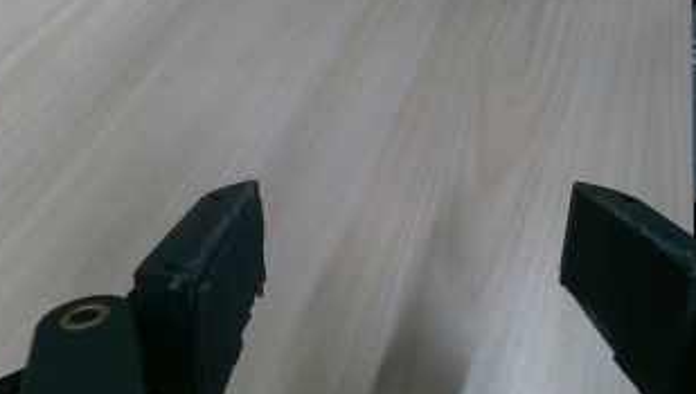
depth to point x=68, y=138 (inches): 6.0
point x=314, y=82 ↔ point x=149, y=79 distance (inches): 2.1
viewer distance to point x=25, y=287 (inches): 5.1
